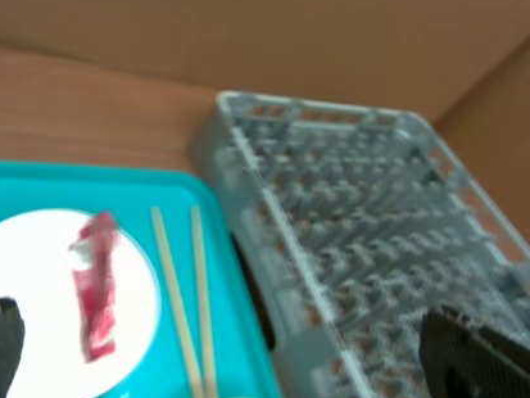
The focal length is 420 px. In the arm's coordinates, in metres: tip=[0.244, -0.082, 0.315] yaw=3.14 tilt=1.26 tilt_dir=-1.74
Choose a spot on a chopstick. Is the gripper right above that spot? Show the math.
Chopstick: at (186, 343)
Going straight down, the gripper lands: below the picture
Offset right in the picture ≈ 0.118 m
Offset up in the picture ≈ 0.126 m
Picture right, in the arm's axes = (cos(yaw), sin(yaw)) = (cos(3.14), sin(3.14)) = (-1.000, 0.002)
Picture up, in the arm's axes = (-sin(yaw), cos(yaw)) = (-0.002, -1.000)
Move = offset right × picture right + offset up × picture up = 0.118 × (-1.000, 0.002) + 0.126 × (-0.002, -1.000) = (-0.118, -0.126) m
New position = tip + move = (0.244, -0.082) + (-0.118, -0.126) = (0.126, -0.208) m
Length of the move = √((-0.118)² + (-0.126)²) = 0.173 m
Lined up (within 0.02 m)? 0.173 ≥ 0.02, so no
